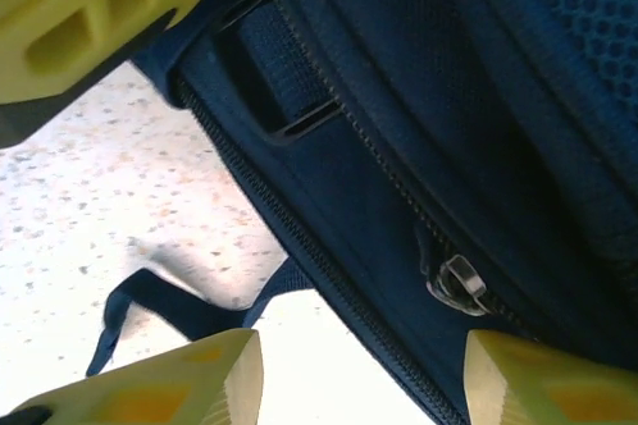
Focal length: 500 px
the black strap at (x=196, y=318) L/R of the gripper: left
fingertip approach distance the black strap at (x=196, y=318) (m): 0.088
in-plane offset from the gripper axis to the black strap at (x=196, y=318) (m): left by 0.067 / down by 0.073
